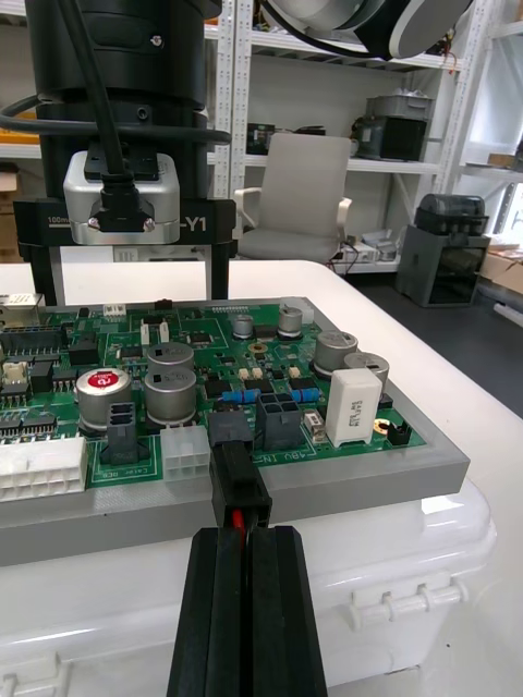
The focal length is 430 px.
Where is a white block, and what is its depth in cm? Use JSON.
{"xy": [353, 403], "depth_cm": 13.8}
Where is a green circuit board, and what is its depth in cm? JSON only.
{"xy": [220, 354], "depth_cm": 20.4}
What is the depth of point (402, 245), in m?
2.82
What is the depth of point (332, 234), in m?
2.06
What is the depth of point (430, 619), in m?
0.19
